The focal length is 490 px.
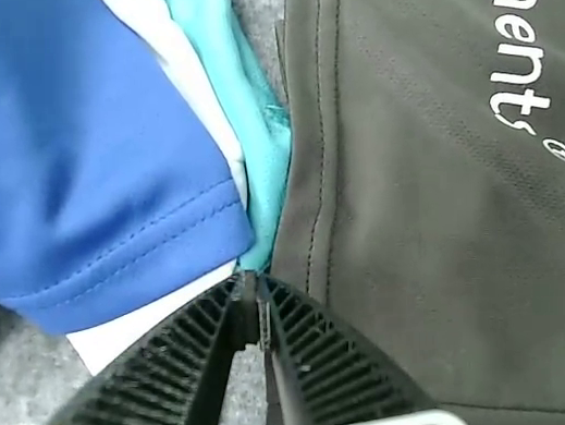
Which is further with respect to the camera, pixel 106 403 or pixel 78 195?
pixel 78 195

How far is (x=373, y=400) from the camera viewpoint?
0.081 metres

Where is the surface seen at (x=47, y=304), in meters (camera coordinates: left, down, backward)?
(0.058, 0.023, -0.123)

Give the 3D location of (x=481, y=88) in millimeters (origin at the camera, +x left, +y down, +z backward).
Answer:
(-61, -38, -151)

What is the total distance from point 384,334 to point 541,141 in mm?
76

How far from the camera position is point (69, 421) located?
0.075 meters

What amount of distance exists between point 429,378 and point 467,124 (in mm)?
74

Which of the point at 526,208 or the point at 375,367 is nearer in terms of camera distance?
the point at 375,367

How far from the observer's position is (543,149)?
0.151m

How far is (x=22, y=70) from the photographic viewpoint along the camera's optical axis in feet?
0.375

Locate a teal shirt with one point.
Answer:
(235, 92)

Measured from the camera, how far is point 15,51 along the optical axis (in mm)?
114

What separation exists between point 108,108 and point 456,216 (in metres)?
0.101

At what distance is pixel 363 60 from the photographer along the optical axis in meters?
0.149

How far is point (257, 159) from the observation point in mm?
130

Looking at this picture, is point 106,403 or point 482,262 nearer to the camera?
point 106,403

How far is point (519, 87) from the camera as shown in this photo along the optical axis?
15.1 cm

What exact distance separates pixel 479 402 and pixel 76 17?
0.147 meters
